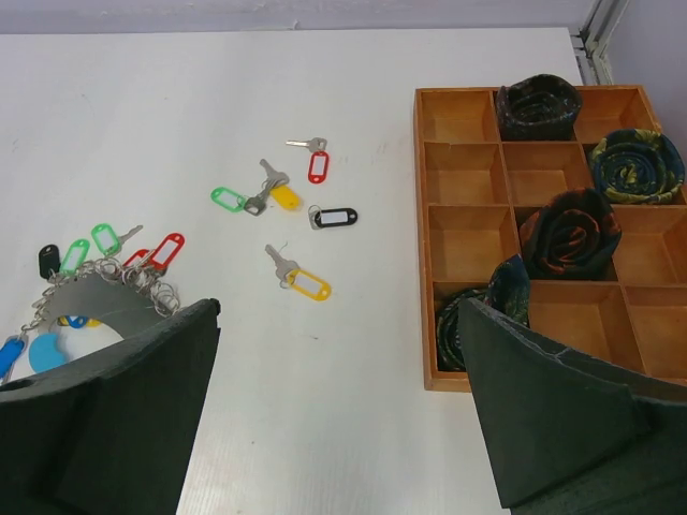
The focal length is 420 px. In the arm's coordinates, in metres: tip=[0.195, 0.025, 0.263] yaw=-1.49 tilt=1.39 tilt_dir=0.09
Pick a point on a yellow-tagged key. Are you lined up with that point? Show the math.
Yellow-tagged key: at (306, 284)
Spot straight below the gripper: (363, 415)
Offset right in the picture ≈ -0.056 m
Offset up in the picture ≈ 0.130 m
Picture right, in the arm's axes = (cos(yaw), sin(yaw)) = (cos(-1.49), sin(-1.49)) = (0.081, -0.997)
Picture up, in the arm's axes = (-sin(yaw), cos(yaw)) = (0.997, 0.081)
Move = offset right × picture right + offset up × picture up = -0.056 × (0.081, -0.997) + 0.130 × (0.997, 0.081) = (0.125, 0.066) m
Goal = tip + move = (0.195, 0.025) + (0.125, 0.066) = (0.320, 0.091) m
Length of the move = √(0.125² + 0.066²) = 0.141 m
Lined up (within 0.02 m)? 0.141 ≥ 0.02, so no
